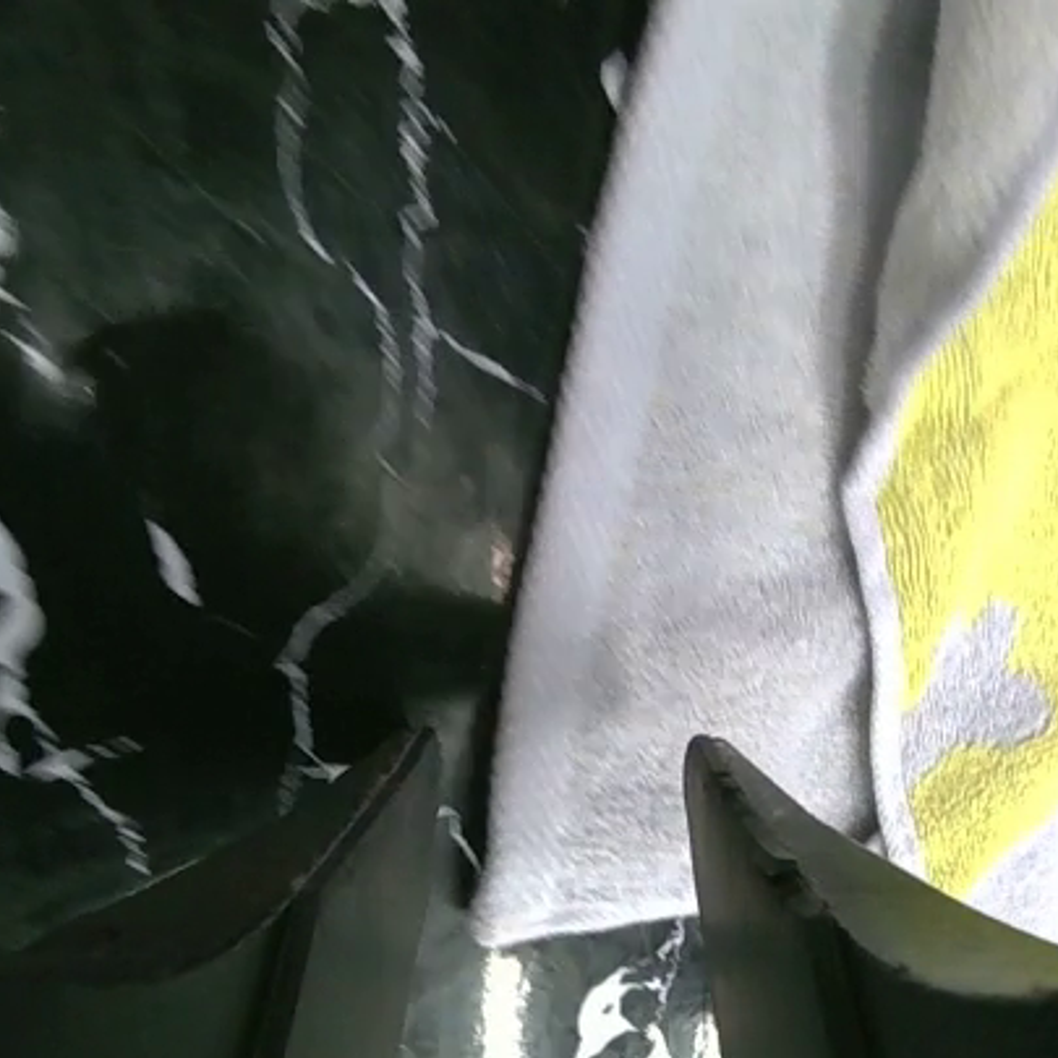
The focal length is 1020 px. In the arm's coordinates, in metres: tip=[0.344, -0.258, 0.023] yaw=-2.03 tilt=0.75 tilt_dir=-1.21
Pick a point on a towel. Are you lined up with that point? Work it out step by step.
Towel: pixel (978, 576)
Where the gripper would land if lowered vertically: (513, 737)
Offset right in the picture ≈ 0.094 m
Offset up in the picture ≈ 0.016 m
Picture right, in the arm's axes = (cos(yaw), sin(yaw)) = (cos(-2.03), sin(-2.03)) = (-0.443, -0.896)
Picture up, in the arm's axes = (-sin(yaw), cos(yaw)) = (0.896, -0.443)
Move = offset right × picture right + offset up × picture up = 0.094 × (-0.443, -0.896) + 0.016 × (0.896, -0.443) = (-0.027, -0.091) m
Target = tip + move = (0.344, -0.258) + (-0.027, -0.091) = (0.317, -0.349) m
Distance to move = √((-0.027)² + (-0.091)²) = 0.095 m
Lined up (within 0.02 m)? 0.095 ≥ 0.02, so no
